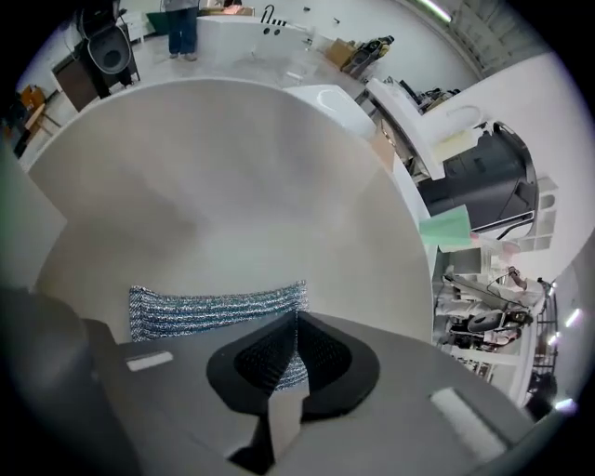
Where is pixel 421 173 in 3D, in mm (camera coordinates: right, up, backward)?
(556, 306, -469)

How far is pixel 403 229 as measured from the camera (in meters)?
0.14

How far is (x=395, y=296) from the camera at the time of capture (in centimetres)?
13.9

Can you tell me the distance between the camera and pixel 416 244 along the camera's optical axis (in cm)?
13.5

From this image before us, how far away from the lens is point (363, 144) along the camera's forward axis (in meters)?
0.13

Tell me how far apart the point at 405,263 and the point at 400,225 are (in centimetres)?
4.6

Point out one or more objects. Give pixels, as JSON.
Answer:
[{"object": "scrubber", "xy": [214, 309]}, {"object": "pan", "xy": [232, 167]}]

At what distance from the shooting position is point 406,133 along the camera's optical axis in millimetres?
384

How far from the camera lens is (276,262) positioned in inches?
4.24

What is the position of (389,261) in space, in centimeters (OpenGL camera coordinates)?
(10.8, -2.3, -14.7)

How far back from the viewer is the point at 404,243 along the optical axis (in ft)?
0.46

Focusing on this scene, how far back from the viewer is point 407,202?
21.9cm

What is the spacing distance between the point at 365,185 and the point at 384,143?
0.08 m
